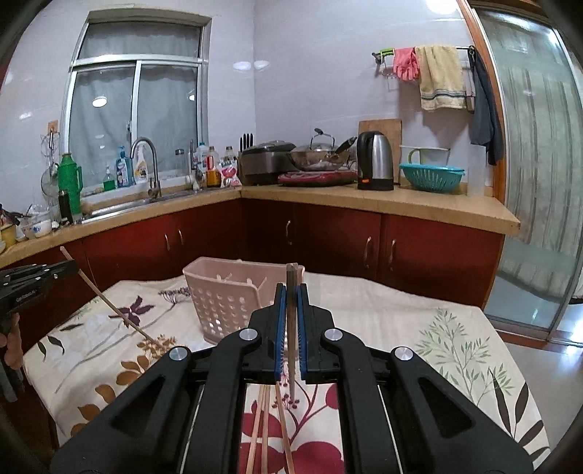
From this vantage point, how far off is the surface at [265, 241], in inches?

Maybe 41.6 inches.

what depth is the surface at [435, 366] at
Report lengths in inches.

Looks like 10.1 inches.

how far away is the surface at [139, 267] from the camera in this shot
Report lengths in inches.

Depth: 30.2 inches.

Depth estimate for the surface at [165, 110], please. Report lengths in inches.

The surface at [165, 110] sits about 51.3 inches away.

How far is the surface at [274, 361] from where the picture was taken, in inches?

It's about 2.6 inches away.

